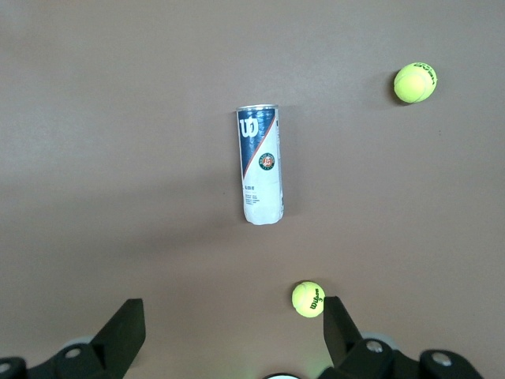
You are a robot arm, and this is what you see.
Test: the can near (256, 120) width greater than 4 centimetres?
yes

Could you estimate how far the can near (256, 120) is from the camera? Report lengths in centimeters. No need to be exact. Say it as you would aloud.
fifty centimetres

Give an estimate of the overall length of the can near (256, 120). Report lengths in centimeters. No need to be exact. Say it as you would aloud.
twenty centimetres

